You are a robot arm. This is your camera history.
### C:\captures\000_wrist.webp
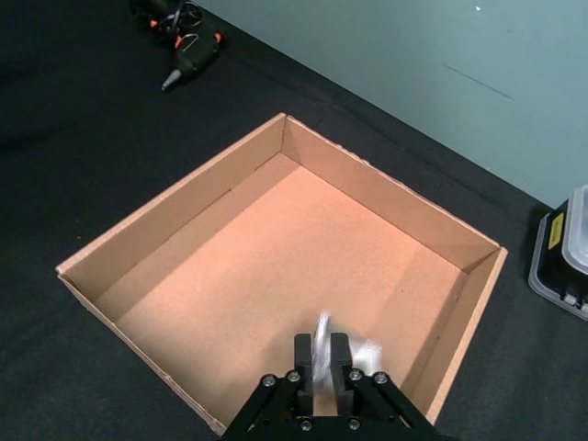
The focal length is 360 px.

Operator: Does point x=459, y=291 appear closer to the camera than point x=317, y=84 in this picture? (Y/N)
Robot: Y
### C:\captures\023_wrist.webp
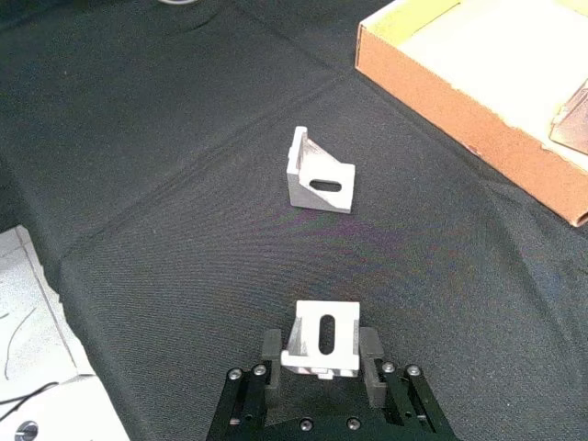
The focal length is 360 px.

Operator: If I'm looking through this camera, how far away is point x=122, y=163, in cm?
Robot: ~26 centimetres
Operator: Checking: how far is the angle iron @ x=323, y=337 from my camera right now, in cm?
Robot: ~20 centimetres
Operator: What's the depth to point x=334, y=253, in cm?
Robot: ~23 centimetres
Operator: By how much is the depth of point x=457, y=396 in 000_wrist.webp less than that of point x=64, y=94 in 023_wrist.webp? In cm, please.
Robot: 8 centimetres
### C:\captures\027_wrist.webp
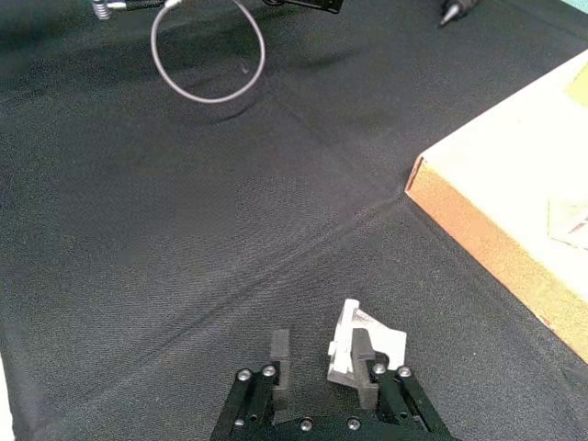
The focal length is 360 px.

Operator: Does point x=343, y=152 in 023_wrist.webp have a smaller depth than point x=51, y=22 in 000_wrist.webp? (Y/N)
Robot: Y
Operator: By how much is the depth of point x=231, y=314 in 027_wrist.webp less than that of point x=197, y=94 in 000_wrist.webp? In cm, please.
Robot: 15 centimetres
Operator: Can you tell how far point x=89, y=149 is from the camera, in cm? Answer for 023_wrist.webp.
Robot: ~27 centimetres
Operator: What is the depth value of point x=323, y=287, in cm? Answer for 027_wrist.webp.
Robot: ~23 centimetres
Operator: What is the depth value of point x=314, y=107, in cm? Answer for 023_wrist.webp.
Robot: ~28 centimetres
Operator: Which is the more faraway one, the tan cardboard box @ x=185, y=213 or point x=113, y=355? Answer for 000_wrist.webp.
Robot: the tan cardboard box @ x=185, y=213
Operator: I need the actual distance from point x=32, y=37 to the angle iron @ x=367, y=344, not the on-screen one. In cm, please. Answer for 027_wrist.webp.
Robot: ~42 centimetres
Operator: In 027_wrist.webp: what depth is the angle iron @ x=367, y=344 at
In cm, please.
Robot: ~15 centimetres
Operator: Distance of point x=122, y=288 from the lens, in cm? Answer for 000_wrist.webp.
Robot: ~23 centimetres
